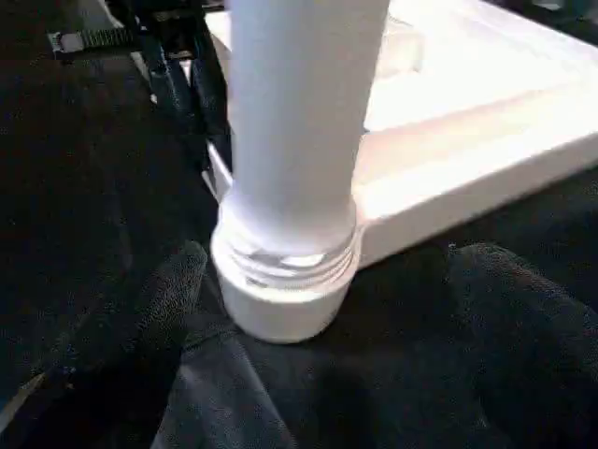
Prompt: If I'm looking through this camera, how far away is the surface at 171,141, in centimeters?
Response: 26.6 cm

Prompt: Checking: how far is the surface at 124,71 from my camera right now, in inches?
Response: 13.1 in

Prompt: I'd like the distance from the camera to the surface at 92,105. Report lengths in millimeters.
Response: 293 mm

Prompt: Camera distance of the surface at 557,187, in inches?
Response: 9.8 in

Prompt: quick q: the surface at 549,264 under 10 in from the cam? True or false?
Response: true

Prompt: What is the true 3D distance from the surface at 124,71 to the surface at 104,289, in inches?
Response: 9.5 in

